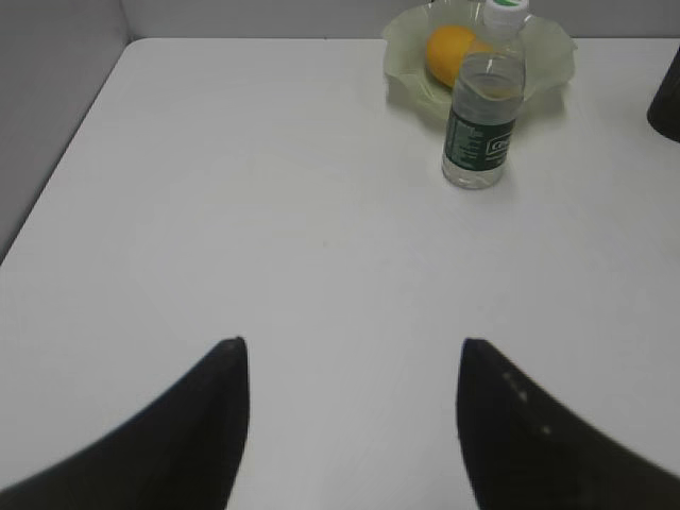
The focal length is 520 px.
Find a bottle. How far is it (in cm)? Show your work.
Position in the image: (490, 84)
Edges: (453, 87), (521, 98)
Span in pixels = √((521 − 453)² + (98 − 87)²) = 69 px
True span ≈ 5.7 cm
Distance from the camera = focal length × true span / span in pixels = 520 × 5.7 / 69 = 43.0 cm
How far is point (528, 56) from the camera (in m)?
0.598
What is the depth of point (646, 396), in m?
0.362
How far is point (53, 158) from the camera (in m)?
0.533
